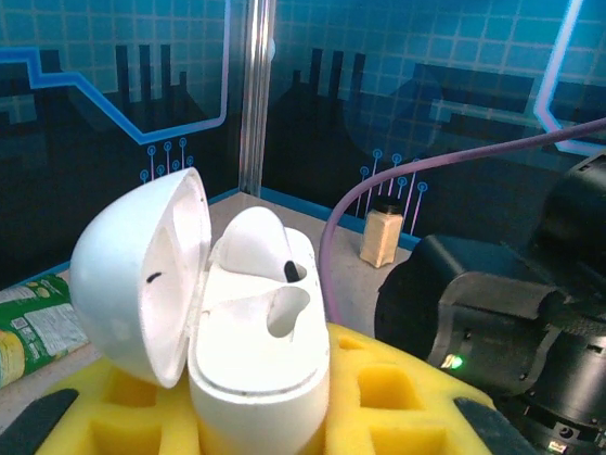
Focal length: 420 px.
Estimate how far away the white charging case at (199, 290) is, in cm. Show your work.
True size ≈ 4.3 cm
Edge pixels: (111, 204), (326, 413)
Apparent size = √((326 - 111)² + (413 - 204)²) = 300 px
Depth = focal length × true size / apparent size = 420 × 4.3 / 300 = 6.0 cm
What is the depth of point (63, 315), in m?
0.474
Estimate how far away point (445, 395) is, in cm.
6.1
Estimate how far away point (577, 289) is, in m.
0.191
